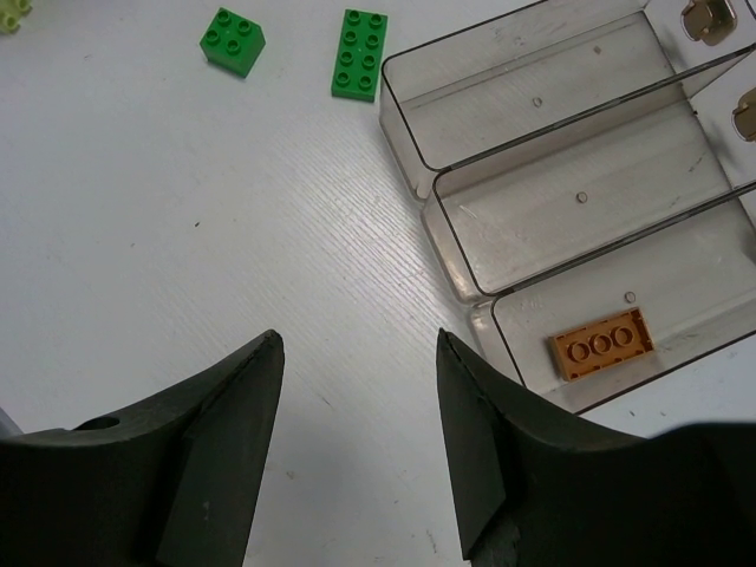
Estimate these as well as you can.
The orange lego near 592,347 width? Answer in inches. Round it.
1 inch
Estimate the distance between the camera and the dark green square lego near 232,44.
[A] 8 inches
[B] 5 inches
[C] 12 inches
C
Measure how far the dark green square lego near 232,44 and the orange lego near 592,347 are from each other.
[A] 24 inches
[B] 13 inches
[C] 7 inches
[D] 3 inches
B
